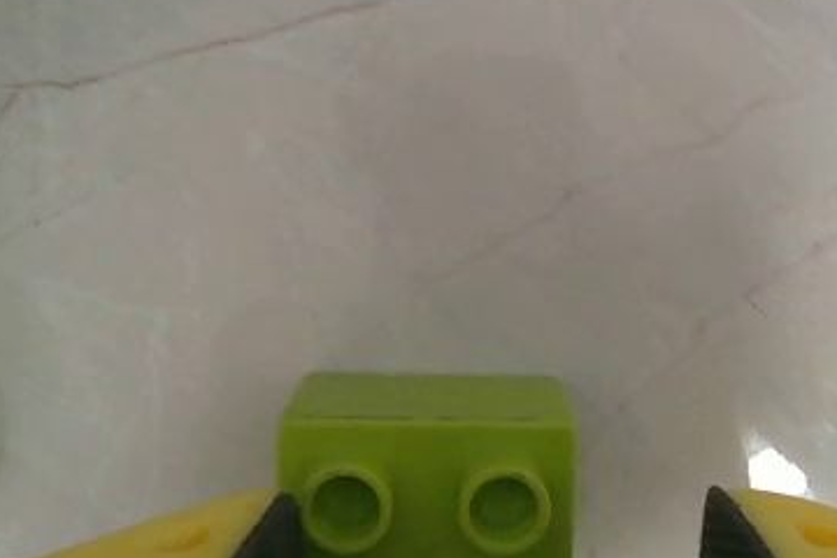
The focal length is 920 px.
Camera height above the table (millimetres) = 113
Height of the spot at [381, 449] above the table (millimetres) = 19
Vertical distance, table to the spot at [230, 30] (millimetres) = 0
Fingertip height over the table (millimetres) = 22
